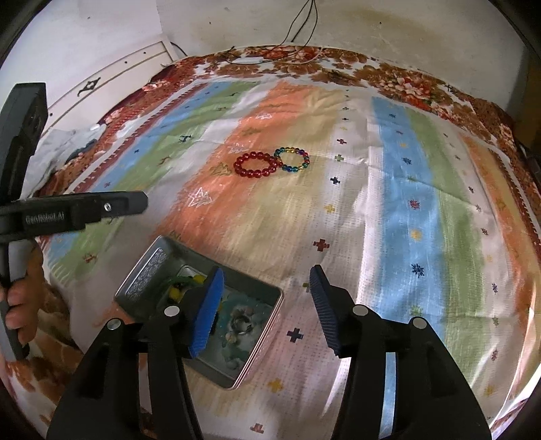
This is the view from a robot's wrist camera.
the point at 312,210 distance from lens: 11.4 inches.
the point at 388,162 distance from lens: 13.2 inches.
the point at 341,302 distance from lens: 3.3 inches.
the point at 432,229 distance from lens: 10.0 inches.
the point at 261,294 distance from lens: 7.3 inches.
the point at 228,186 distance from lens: 12.9 inches.
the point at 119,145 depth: 18.5 inches.
